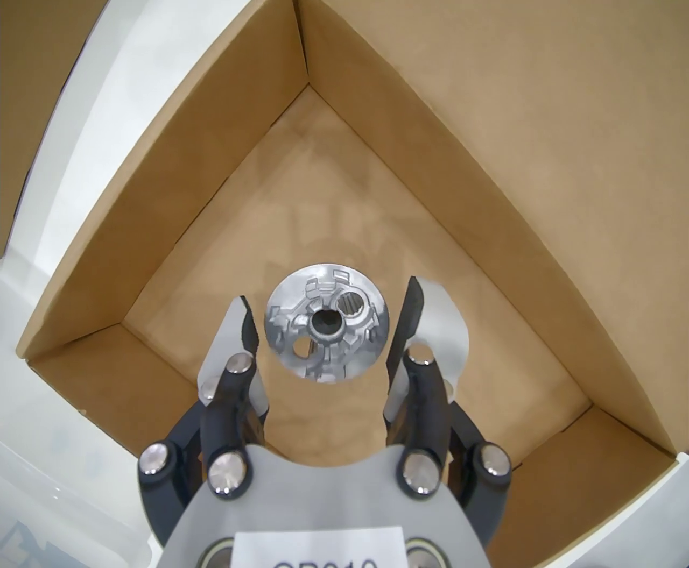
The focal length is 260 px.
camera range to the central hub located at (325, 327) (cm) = 11
